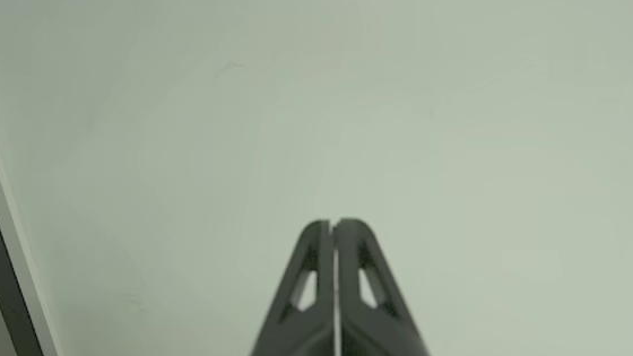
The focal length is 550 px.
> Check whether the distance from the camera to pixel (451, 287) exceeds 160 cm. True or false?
False.
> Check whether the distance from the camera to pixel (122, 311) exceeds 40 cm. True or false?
True.
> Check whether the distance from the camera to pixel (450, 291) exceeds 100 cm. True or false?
False.
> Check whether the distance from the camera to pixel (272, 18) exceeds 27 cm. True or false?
True.
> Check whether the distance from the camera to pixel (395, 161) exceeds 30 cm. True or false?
True.
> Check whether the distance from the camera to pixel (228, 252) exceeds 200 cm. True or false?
False.
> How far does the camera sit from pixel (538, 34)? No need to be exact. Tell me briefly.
The z-distance from the camera to pixel (538, 34) is 61 cm.
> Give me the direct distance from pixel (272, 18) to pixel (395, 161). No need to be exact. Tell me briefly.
Between pixel (272, 18) and pixel (395, 161), the distance is 23 cm.
